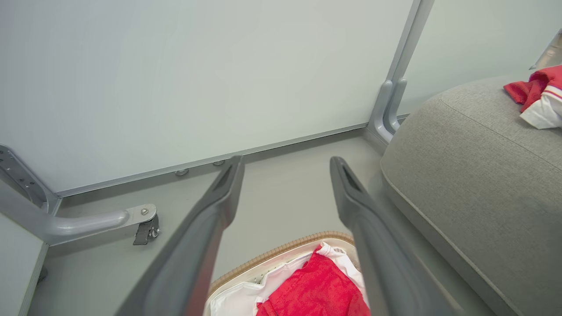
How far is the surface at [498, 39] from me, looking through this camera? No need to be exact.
Around 76 cm
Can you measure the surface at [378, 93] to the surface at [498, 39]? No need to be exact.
Around 55 cm
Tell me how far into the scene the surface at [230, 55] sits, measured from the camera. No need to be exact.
Around 45 cm
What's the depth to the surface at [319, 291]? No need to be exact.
Around 36 cm
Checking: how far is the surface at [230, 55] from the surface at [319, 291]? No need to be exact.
Around 48 cm
